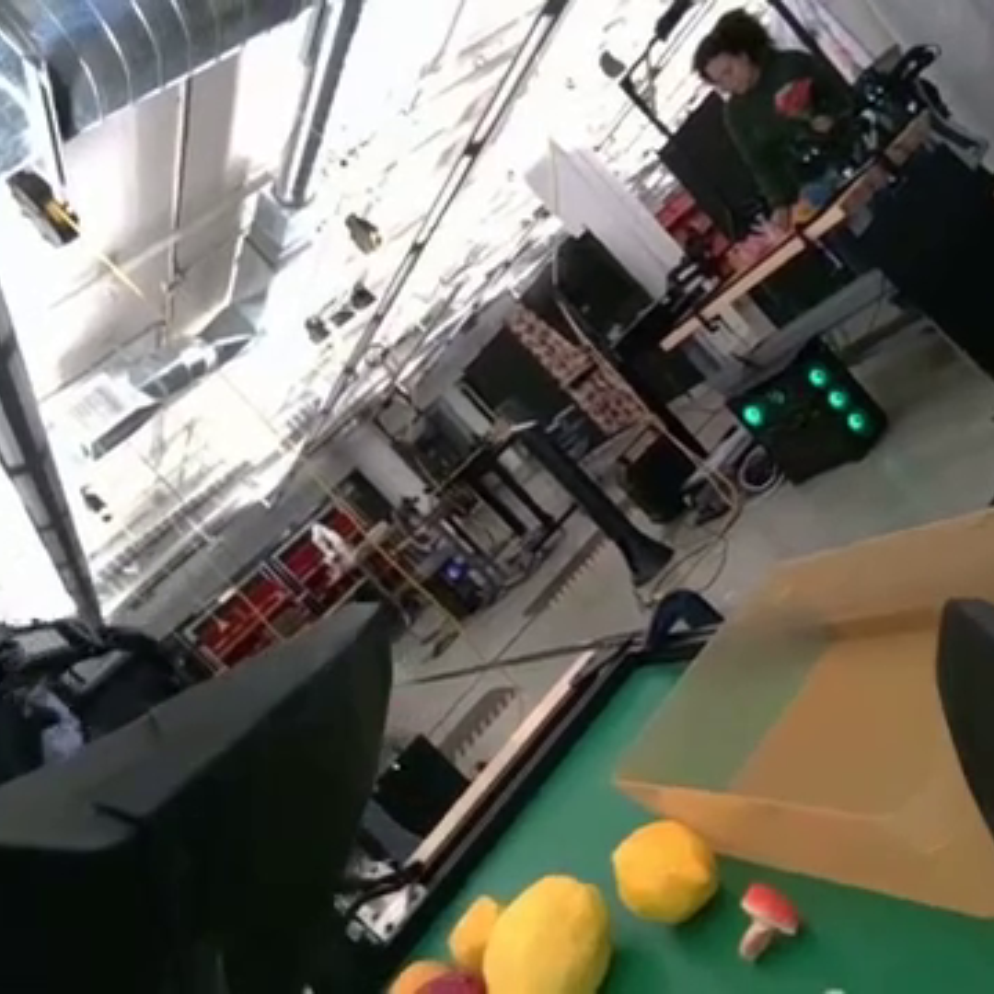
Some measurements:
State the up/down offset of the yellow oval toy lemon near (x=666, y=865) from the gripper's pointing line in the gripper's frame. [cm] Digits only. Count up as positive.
-29.7
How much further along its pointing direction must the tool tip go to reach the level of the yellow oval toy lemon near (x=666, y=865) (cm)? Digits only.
28.3
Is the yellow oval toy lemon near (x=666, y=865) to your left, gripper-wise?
no
